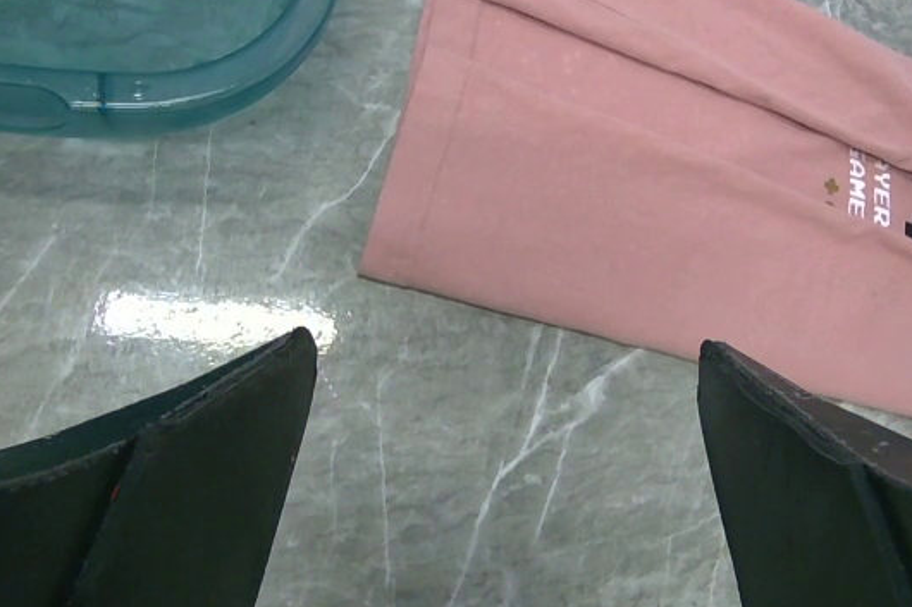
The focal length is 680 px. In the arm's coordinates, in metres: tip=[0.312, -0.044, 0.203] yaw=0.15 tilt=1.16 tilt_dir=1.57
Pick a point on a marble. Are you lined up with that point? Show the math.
Marble: pixel (501, 509)
Going straight down, the gripper lands at: (392, 401)
Gap right in the image ~ 0.057 m
Gap up in the image ~ -0.050 m
Image right, in the arm's axes = (cos(yaw), sin(yaw)) = (cos(0.15), sin(0.15)) = (0.989, 0.149)
Image up, in the arm's axes = (-sin(yaw), cos(yaw)) = (-0.149, 0.989)
Move = gap right * image right + gap up * image up = 0.057 * (0.989, 0.149) + (-0.050) * (-0.149, 0.989) = (0.064, -0.041) m
Goal = tip + move = (0.312, -0.044) + (0.064, -0.041) = (0.376, -0.085) m
Distance to move = sqrt(0.064**2 + (-0.041)**2) = 0.076 m
Lined up (within 0.02 m)? 0.076 >= 0.02, so no
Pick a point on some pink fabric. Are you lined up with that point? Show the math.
Pink fabric: pixel (646, 147)
Going straight down, the gripper lands at: (392, 401)
Gap right in the image ~ 0.136 m
Gap up in the image ~ 0.150 m
Image right, in the arm's axes = (cos(yaw), sin(yaw)) = (cos(0.15), sin(0.15)) = (0.989, 0.149)
Image up, in the arm's axes = (-sin(yaw), cos(yaw)) = (-0.149, 0.989)
Move = gap right * image right + gap up * image up = 0.136 * (0.989, 0.149) + 0.150 * (-0.149, 0.989) = (0.112, 0.169) m
Goal = tip + move = (0.312, -0.044) + (0.112, 0.169) = (0.424, 0.125) m
Distance to move = sqrt(0.112**2 + 0.169**2) = 0.203 m
Lined up (within 0.02 m)? 0.203 >= 0.02, so no
